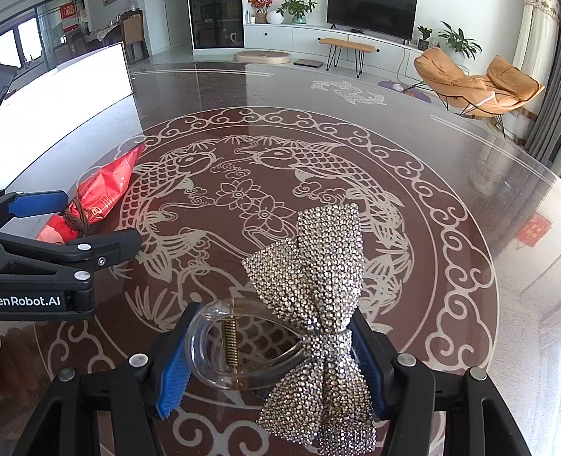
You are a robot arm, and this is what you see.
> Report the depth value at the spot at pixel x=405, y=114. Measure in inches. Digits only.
11.7
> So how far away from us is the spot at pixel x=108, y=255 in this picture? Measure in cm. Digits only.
11.2
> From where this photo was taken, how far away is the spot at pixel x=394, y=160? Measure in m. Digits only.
0.216
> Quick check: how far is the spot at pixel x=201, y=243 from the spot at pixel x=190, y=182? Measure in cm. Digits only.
6.2
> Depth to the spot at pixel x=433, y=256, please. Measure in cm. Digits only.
14.7
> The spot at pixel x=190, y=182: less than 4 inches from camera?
no
